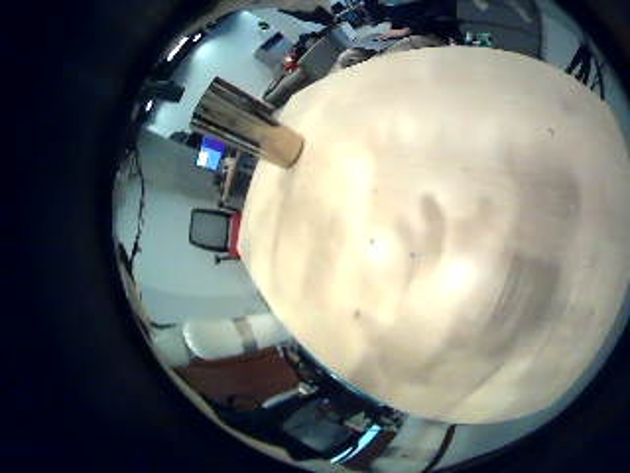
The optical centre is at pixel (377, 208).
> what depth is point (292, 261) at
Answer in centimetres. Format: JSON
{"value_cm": 27.1}
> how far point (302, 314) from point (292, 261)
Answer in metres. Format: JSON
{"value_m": 0.111}
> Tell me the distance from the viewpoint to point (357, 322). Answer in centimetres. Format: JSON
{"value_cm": 18.3}
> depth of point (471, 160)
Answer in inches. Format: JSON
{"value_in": 6.4}
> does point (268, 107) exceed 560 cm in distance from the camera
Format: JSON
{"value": false}
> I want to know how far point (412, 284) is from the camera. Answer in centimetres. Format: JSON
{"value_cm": 16.5}
